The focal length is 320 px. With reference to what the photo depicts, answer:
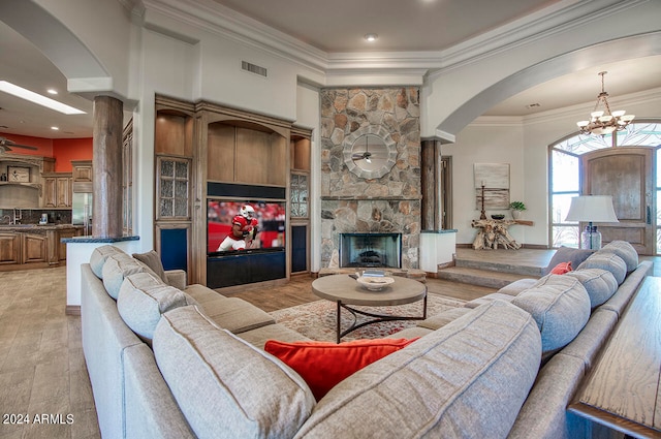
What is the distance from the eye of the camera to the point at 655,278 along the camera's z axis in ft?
7.03

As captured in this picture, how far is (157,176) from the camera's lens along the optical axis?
396 cm

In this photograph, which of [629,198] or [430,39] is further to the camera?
[629,198]

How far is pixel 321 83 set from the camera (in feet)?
17.5

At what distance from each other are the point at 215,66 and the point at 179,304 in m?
3.92

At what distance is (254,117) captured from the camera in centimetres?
458

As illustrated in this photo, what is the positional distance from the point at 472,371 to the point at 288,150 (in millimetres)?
4686

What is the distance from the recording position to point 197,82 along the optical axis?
13.5ft

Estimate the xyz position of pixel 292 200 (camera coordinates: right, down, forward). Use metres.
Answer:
(-0.61, -0.30, 5.21)

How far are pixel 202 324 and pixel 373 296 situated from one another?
6.35 ft

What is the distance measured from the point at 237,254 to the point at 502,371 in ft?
13.7

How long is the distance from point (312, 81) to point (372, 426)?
540 centimetres

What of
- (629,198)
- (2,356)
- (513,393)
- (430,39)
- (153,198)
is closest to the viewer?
(513,393)

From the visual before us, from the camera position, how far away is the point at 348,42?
4.87 metres

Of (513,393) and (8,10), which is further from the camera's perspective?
(8,10)

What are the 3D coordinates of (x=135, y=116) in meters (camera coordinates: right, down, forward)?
(-2.37, -1.26, 3.92)

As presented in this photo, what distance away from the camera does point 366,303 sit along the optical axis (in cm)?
255

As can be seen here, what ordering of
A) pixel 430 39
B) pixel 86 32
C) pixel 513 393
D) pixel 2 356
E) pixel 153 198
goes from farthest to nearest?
pixel 430 39
pixel 153 198
pixel 86 32
pixel 2 356
pixel 513 393

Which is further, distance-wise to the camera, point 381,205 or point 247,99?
point 381,205

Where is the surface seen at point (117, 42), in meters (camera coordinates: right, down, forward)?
(-2.35, -1.95, 3.55)

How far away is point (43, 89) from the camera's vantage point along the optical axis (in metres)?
5.37

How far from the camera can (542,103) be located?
7.10 meters

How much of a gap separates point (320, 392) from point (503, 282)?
478 centimetres
